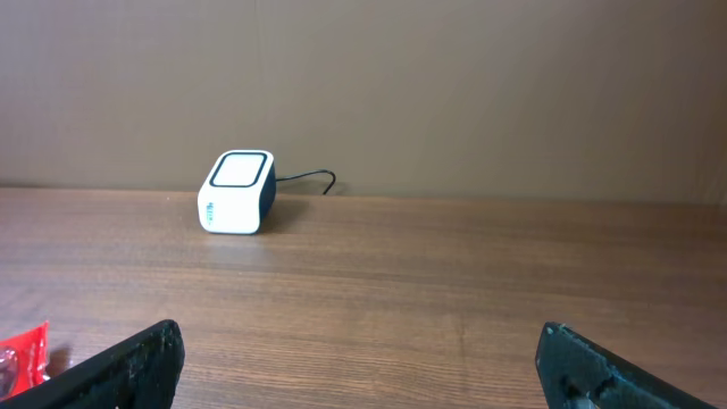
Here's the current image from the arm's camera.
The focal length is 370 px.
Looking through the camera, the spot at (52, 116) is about 64.8 centimeters away.
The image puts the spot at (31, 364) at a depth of 30.3 centimeters.
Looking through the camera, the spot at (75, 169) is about 69.1 centimeters away.
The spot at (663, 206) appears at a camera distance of 58.7 centimeters.
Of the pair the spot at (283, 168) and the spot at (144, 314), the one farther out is the spot at (283, 168).
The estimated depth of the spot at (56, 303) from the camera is 39.1 centimeters.
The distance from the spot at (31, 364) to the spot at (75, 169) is 50.9 centimeters.
